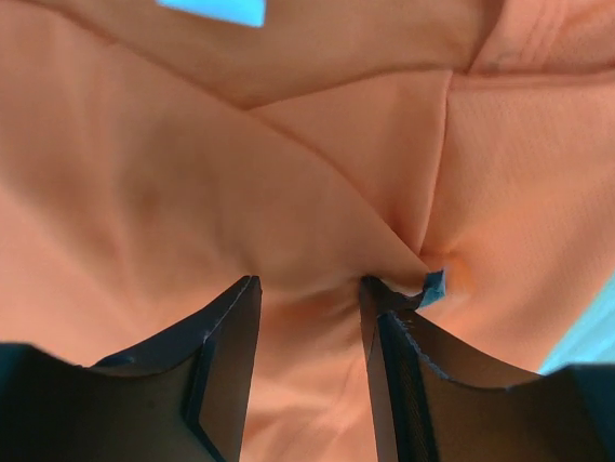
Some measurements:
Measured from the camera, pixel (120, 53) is 11.5 centimetres away.
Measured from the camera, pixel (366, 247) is 13.1 centimetres away.
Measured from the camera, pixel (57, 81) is 12.1 centimetres away.
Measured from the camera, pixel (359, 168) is 12.4 centimetres away.
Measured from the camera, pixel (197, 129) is 12.3 centimetres away.
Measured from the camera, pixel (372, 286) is 13.5 centimetres away.
